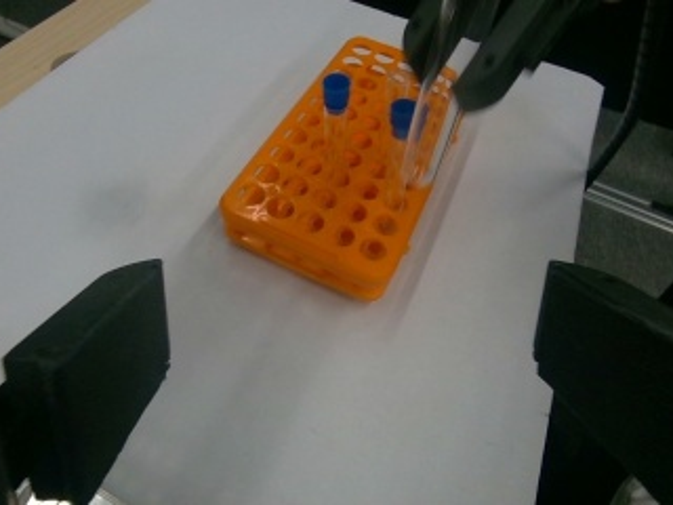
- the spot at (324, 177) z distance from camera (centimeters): 32.4
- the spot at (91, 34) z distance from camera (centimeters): 49.2
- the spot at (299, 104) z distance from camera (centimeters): 36.4
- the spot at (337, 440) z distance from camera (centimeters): 27.4
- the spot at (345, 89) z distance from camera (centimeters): 25.2
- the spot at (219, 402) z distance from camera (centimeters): 27.6
